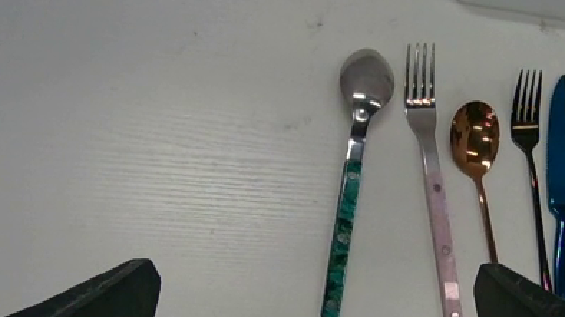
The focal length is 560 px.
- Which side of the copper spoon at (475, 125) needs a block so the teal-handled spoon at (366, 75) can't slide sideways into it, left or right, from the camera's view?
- left
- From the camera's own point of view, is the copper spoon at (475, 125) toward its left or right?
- right
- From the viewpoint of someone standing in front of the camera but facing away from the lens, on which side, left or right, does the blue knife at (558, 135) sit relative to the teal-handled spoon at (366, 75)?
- right
